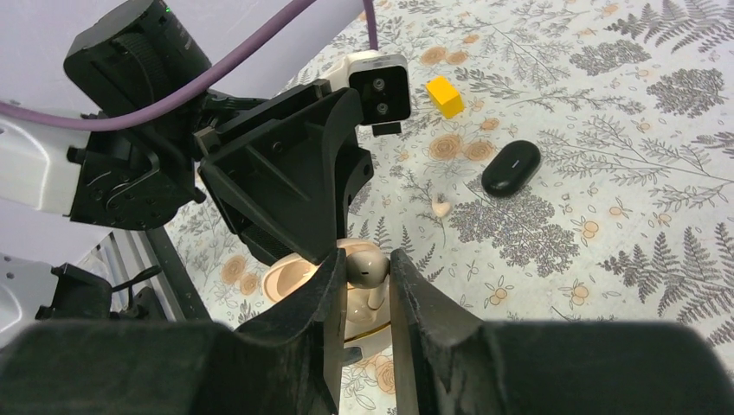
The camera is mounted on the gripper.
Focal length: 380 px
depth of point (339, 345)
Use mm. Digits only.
104
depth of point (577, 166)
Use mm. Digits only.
353
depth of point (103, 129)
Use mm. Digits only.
225
